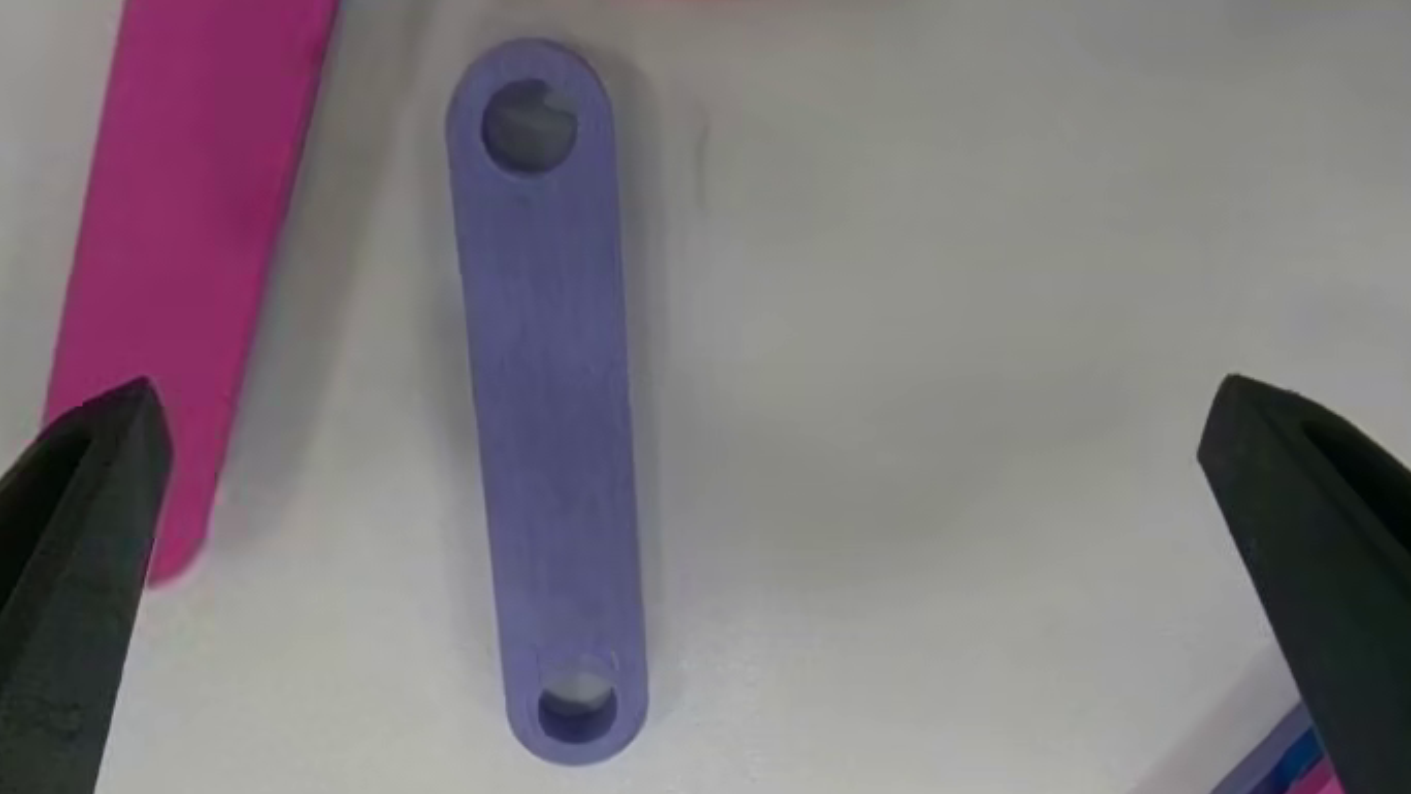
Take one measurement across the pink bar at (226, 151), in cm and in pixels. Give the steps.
Real size ~ 2.0 cm
Edge pixels: (102, 121), (296, 169)
Apparent size = sqrt((296 - 102)**2 + (169 - 121)**2) = 200 px
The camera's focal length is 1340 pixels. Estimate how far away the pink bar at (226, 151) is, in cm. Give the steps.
Distance from the camera = focal length * real size / apparent size = 1340 * 2.0 / 200 = 13.4 cm
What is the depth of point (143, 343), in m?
0.142
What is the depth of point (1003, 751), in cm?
18.1
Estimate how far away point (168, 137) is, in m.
0.135
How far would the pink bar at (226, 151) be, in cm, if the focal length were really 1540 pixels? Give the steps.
Distance from the camera = focal length * real size / apparent size = 1540 * 2.0 / 200 = 15.4 cm
